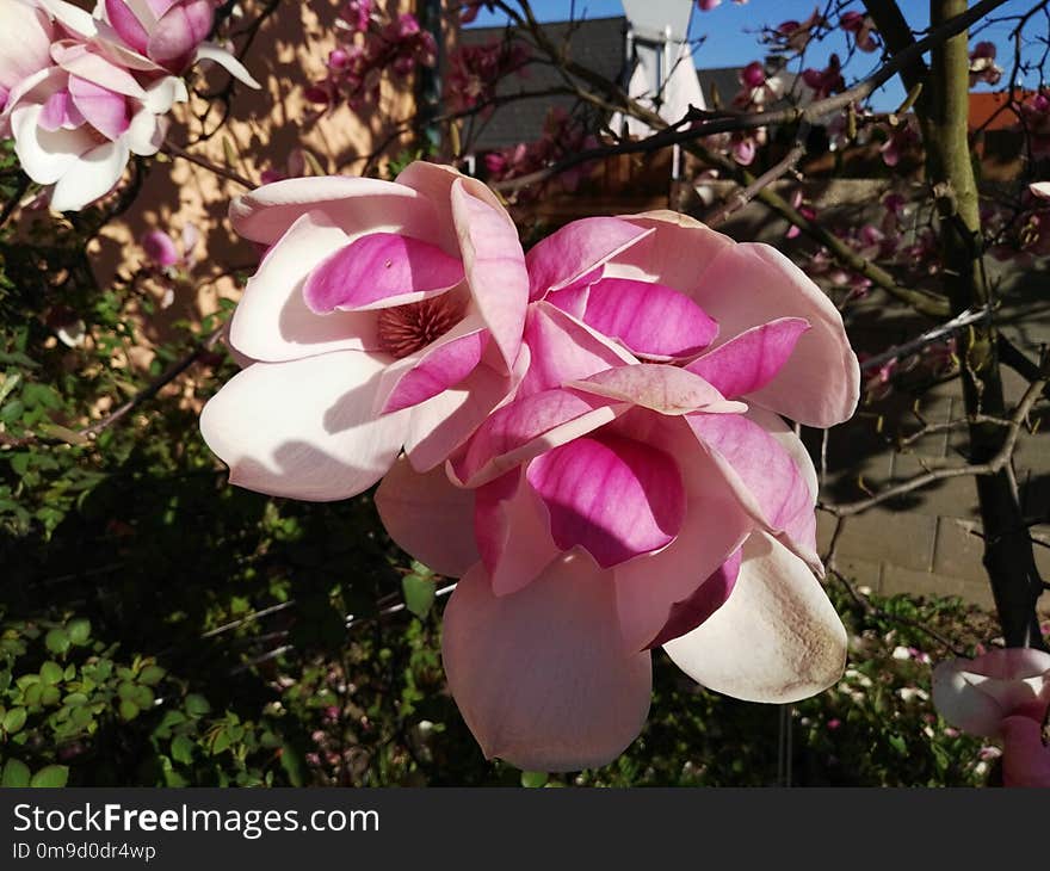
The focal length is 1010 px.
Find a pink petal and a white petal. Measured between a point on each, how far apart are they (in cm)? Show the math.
Pink petal: pixel (693, 539), depth ≈ 35.2 cm
White petal: pixel (303, 427), depth ≈ 37.3 cm
Gap across the image ≈ 14.6 cm
Depth gap = 37.3 - 35.2 = 2.1 cm
Straight-line distance = √(gap across the image² + depth gap²) = √(14.6² + 2.1²) = 14.8 cm
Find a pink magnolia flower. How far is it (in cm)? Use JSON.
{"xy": [638, 494], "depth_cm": 34.2}
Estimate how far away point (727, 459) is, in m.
0.331
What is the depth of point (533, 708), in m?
0.367
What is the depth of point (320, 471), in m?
0.364
